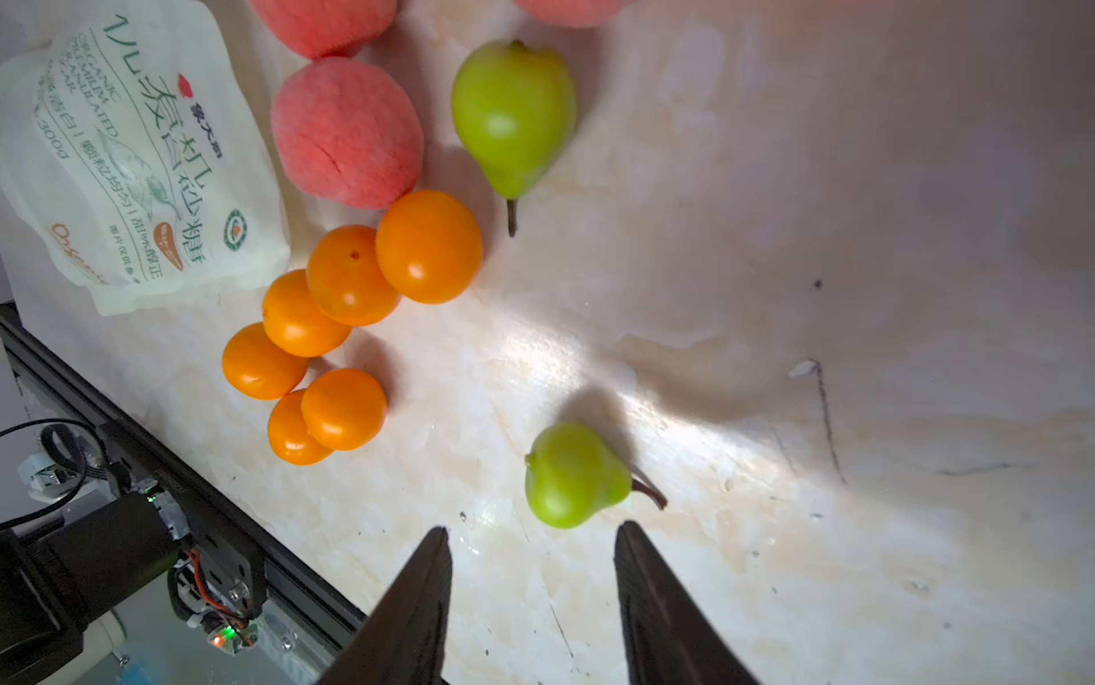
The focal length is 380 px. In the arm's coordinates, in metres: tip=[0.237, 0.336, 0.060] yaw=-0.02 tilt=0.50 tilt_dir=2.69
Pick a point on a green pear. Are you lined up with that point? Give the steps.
Green pear: pixel (572, 474)
Spot straight below the gripper: (560, 491)
Offset right in the image ≈ 0.003 m
Offset up in the image ≈ 0.004 m
Image right, in the arm's axes = (cos(yaw), sin(yaw)) = (cos(-0.02), sin(-0.02)) = (1.000, -0.020)
Image up, in the arm's axes = (-sin(yaw), cos(yaw)) = (0.020, 1.000)
Move = offset right · image right + offset up · image up = 0.003 · (1.000, -0.020) + 0.004 · (0.020, 1.000) = (0.003, 0.004) m
New position = tip + move = (0.237, 0.336) + (0.003, 0.004) = (0.240, 0.340) m
Distance to move = √(0.003² + 0.004²) = 0.005 m
Lined up (within 0.02 m)? 0.005 < 0.02, so yes
